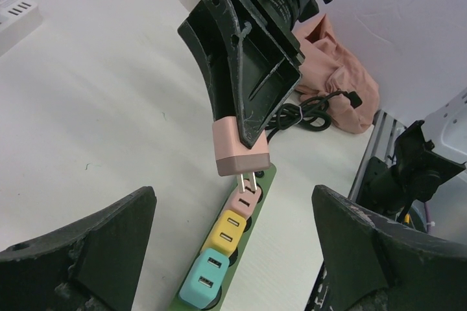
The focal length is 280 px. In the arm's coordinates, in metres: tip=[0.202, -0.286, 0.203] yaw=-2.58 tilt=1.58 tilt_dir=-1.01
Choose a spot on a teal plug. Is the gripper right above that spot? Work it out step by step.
Teal plug: at (199, 289)
Where the gripper would land: (172, 288)
Error right in the picture ≈ 0.012 m
Error up in the picture ≈ -0.019 m
Picture right, in the arm's axes = (cos(yaw), sin(yaw)) = (cos(-2.58), sin(-2.58)) = (-0.846, -0.533)
Picture up, in the arm's axes = (-sin(yaw), cos(yaw)) = (0.533, -0.846)
Move = error right × picture right + error up × picture up = 0.012 × (-0.846, -0.533) + (-0.019) × (0.533, -0.846) = (-0.020, 0.010) m
Goal = tip + move = (0.202, -0.286) + (-0.020, 0.010) = (0.182, -0.276) m
Distance to move = √((-0.020)² + 0.010²) = 0.022 m
Lined up (within 0.02 m)? 0.022 ≥ 0.02, so no
